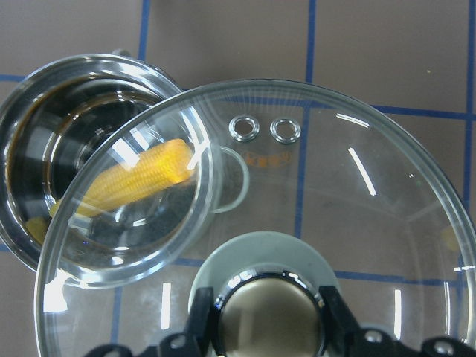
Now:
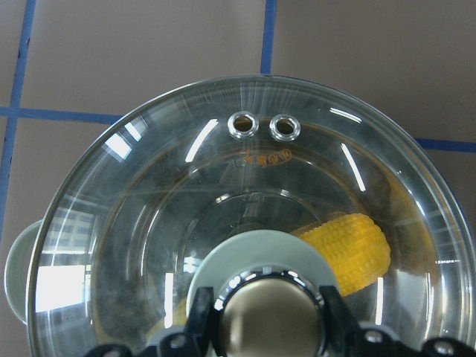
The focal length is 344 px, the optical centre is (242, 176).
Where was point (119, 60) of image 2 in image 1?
[41, 39]
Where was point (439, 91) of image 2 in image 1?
[262, 62]
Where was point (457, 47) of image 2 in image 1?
[276, 31]
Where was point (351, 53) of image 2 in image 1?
[203, 35]
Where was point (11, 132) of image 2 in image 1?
out of view
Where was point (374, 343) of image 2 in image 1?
on the gripper
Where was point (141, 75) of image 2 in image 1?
[57, 49]
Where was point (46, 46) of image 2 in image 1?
out of view
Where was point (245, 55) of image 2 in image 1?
[129, 35]
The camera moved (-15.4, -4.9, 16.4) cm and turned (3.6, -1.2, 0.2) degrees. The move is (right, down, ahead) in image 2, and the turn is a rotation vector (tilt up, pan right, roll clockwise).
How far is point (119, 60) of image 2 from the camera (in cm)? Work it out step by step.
Same point in image 1: (41, 39)
Lens distortion: small
With the camera's turn undone = (41, 39) rotated by (-3.6, 1.2, -0.2) degrees = (54, 66)
Parallax in x = 54 - 119 = -65 px
Pixels from centre = 54 - 242 = -188 px
Depth = (focal length × move right - pixels from centre × move ahead) / parallax = (344 × (-15.4) - (-188) × 16.4) / (-65) = (-5297.6 - (-3083.2)) / (-65) = -2214.4 / (-65) = 34.1 cm
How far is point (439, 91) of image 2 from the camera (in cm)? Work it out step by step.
Same point in image 1: (262, 62)
Lens distortion: small
With the camera's turn undone = (262, 62) rotated by (-3.6, 1.2, -0.2) degrees = (268, 85)
Parallax in x = 268 - 439 = -171 px
Pixels from centre = 268 - 242 = 26 px
Depth = (focal length × move right - pixels from centre × move ahead) / parallax = (344 × (-15.4) - 26 × 16.4) / (-171) = (-5297.6 - 426.4) / (-171) = -5724 / (-171) = 33.5 cm
